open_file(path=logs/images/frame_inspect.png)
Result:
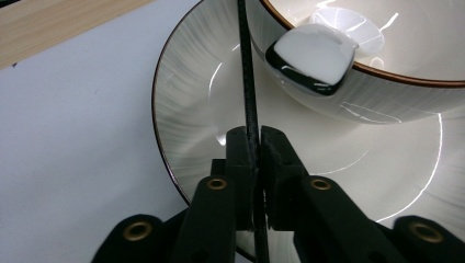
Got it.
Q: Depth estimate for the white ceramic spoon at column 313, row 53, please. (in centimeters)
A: 5.2
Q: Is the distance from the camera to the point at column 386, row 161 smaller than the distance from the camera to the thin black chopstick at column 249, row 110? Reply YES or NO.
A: NO
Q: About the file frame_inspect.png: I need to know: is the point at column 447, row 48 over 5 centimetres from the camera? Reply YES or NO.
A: YES
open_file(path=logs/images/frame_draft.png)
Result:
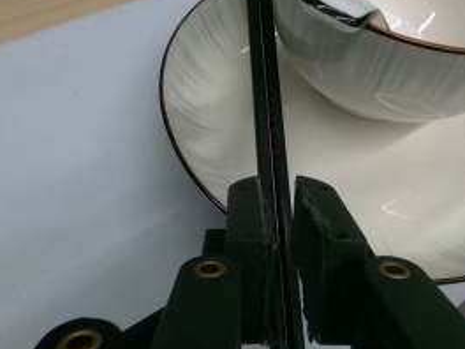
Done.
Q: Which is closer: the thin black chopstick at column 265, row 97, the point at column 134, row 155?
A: thin black chopstick at column 265, row 97
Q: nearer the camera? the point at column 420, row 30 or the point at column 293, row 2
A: point at column 293, row 2
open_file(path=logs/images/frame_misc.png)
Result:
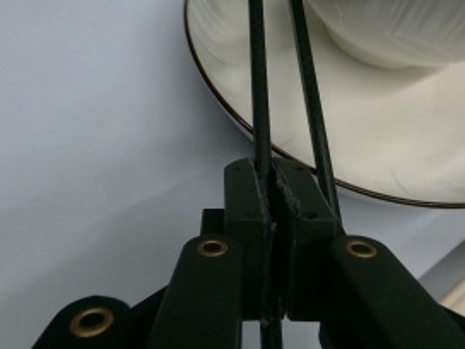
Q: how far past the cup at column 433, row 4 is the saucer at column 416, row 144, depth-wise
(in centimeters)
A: 4.4
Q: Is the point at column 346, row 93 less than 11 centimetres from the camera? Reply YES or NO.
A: NO
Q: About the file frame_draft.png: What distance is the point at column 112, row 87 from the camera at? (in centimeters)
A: 20.0
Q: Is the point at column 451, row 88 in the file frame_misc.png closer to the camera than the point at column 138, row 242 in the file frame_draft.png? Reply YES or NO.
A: NO
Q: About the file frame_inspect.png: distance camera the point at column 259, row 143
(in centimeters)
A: 9.9
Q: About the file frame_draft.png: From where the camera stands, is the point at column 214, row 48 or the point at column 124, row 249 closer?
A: point at column 124, row 249
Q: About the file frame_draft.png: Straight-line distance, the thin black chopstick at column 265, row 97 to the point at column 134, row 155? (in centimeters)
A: 8.1
